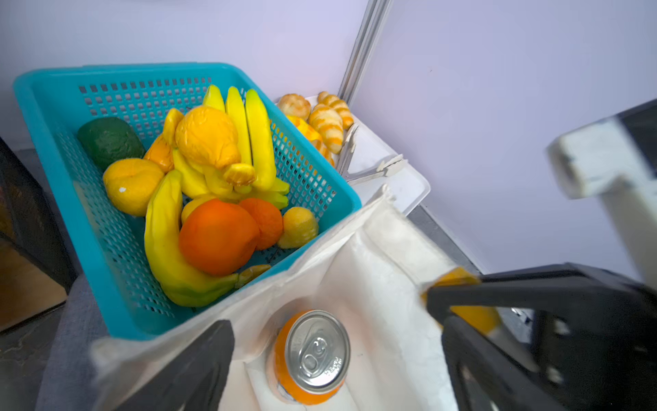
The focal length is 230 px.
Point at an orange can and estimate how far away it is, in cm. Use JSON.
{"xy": [311, 353], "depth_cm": 17.9}
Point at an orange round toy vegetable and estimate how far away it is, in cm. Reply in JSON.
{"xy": [220, 232], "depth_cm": 22.8}
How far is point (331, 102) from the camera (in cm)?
58.9
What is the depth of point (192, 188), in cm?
30.8
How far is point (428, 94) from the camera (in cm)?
51.8
